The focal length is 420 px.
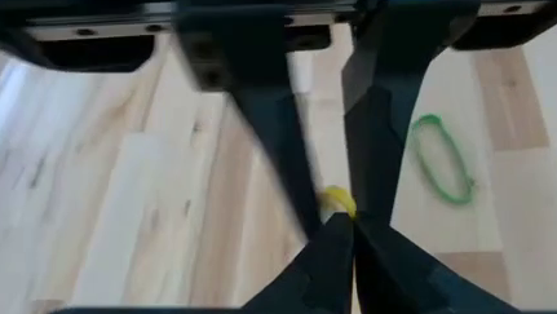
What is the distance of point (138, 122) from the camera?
1.324 feet

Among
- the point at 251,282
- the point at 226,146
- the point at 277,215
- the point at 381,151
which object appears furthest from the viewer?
the point at 226,146

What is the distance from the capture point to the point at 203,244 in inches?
12.48

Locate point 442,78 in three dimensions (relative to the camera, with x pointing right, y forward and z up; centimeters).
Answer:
(13.4, 33.0, 6.4)

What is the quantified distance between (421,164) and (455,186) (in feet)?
0.094

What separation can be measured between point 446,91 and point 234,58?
0.843 ft

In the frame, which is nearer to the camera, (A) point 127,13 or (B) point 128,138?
(A) point 127,13

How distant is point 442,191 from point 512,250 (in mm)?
58

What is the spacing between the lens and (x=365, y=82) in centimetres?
12.6

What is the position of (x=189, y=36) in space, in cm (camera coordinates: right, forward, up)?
(-2.3, 11.1, 3.1)

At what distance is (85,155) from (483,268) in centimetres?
34.6

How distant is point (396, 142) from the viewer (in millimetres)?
120

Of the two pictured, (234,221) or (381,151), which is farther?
(234,221)

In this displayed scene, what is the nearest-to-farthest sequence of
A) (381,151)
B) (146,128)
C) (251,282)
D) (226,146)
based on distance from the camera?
(381,151)
(251,282)
(226,146)
(146,128)

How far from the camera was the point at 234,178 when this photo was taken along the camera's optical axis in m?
0.339

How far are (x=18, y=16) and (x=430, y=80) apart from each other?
292 mm

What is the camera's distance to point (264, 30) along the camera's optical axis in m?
0.109

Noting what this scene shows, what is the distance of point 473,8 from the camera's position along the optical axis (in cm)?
10.9

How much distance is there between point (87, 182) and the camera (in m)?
0.382

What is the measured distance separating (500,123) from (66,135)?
38.9cm

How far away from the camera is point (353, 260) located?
8.3 centimetres

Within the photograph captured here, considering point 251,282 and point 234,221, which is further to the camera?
point 234,221

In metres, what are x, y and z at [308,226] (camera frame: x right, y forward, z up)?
(0.009, 0.119, -0.020)
